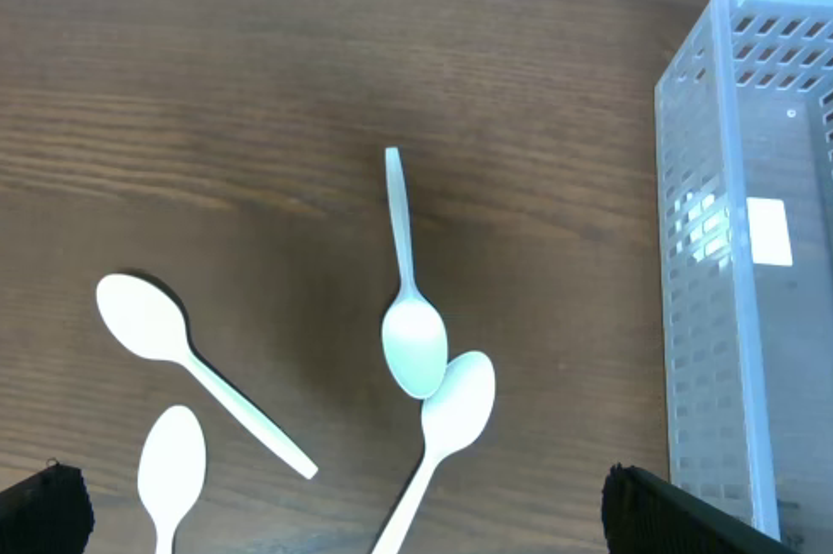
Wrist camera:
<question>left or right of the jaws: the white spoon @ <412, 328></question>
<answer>right</answer>
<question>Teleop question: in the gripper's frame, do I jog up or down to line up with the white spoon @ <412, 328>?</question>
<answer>down</answer>
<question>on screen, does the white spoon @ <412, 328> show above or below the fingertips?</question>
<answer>above</answer>
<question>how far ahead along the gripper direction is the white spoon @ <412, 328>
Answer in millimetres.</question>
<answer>209</answer>
